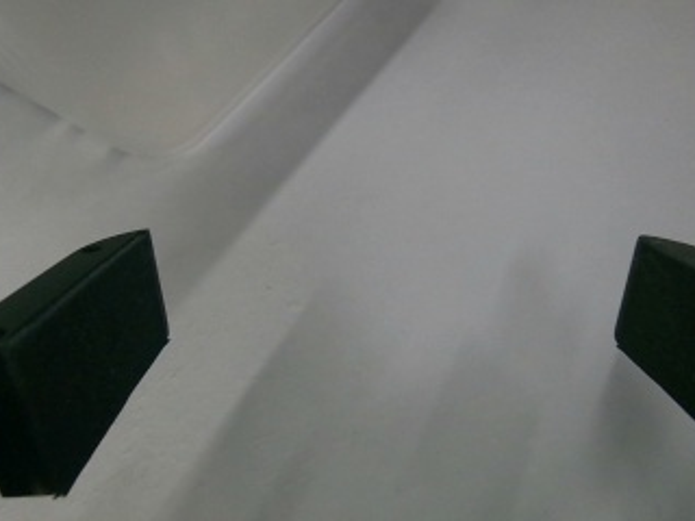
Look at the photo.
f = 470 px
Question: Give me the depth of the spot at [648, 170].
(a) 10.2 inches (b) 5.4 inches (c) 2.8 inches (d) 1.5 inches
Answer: (b)

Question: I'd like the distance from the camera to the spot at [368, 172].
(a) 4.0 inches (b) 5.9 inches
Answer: (b)

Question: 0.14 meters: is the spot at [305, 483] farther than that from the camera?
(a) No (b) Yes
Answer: (a)

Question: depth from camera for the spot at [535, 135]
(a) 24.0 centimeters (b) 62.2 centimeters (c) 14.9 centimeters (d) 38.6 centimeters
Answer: (c)

